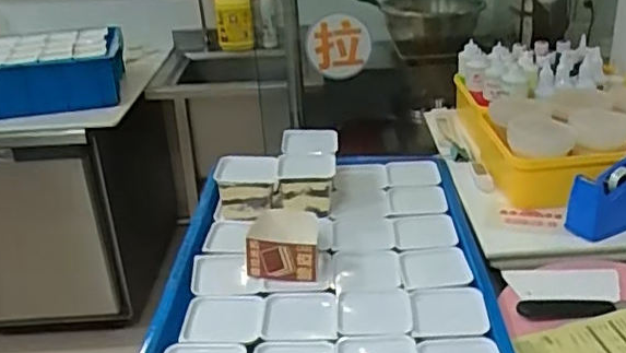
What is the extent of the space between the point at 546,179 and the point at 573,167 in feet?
0.142

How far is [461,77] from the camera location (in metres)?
1.327

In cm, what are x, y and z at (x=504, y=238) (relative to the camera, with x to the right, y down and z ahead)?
(27.7, 9.0, 95.8)

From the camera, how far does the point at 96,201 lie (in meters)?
2.208

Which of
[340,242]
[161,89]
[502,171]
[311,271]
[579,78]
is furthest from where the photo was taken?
[161,89]

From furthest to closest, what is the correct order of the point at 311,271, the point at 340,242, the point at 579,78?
the point at 579,78 > the point at 340,242 > the point at 311,271

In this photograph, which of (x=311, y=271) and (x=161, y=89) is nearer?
(x=311, y=271)

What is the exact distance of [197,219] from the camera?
104.7cm

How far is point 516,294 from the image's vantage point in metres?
0.840

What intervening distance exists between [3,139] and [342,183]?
1.378 metres

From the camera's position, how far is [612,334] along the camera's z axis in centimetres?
76.2

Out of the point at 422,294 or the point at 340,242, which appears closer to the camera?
the point at 422,294

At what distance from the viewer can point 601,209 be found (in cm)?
92.0

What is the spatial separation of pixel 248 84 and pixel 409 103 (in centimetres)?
59.6

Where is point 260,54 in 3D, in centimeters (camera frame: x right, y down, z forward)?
(-22.3, -52.4, 287.5)

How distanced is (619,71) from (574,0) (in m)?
1.282

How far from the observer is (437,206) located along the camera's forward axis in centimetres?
103.3

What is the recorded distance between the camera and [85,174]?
2.141 m

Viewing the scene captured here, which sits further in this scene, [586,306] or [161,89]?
[161,89]

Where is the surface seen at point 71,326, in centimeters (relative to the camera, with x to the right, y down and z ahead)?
(-88.2, 54.8, 249.6)

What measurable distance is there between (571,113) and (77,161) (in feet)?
4.986

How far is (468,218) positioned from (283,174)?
0.948ft

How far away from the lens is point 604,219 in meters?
0.927
